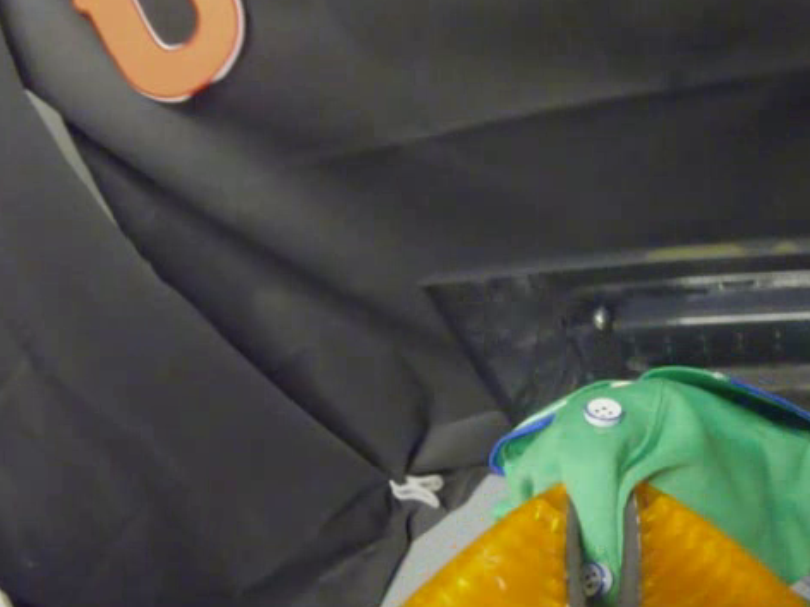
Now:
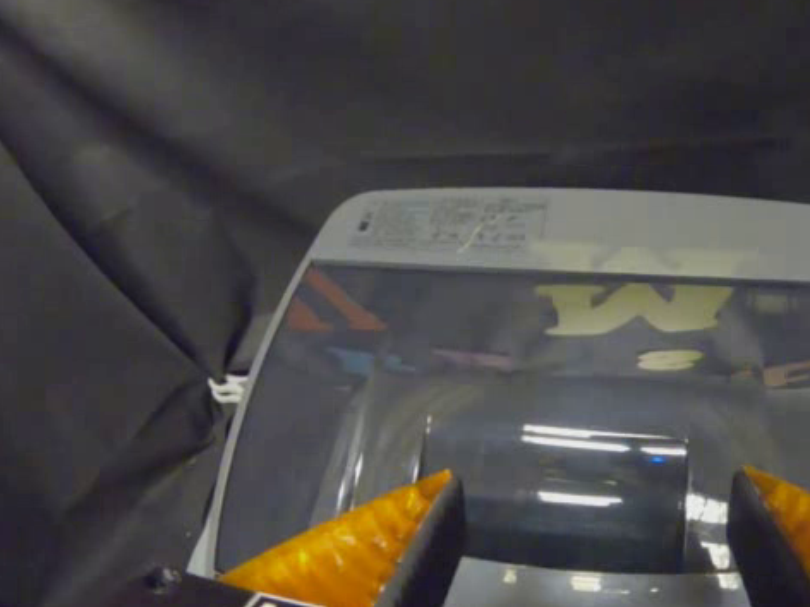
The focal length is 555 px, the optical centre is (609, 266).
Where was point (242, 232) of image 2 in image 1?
[421, 361]
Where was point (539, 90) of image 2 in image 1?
[703, 241]
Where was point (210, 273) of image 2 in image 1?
[397, 395]
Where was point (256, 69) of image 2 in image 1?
[432, 233]
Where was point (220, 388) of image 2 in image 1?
[400, 487]
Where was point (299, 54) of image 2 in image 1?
[474, 221]
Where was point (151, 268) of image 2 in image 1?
[338, 392]
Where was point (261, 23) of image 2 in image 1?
[431, 194]
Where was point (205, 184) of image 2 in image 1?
[389, 324]
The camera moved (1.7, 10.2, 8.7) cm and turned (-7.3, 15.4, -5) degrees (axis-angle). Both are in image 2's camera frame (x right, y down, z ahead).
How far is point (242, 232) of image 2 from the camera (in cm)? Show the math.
Match in image 1: (421, 361)
Lens distortion: too large to triangulate
Depth: about 72.4 cm
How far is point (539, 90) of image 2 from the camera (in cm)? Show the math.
Match in image 1: (703, 241)
Lens distortion: too large to triangulate
Depth: about 56.3 cm
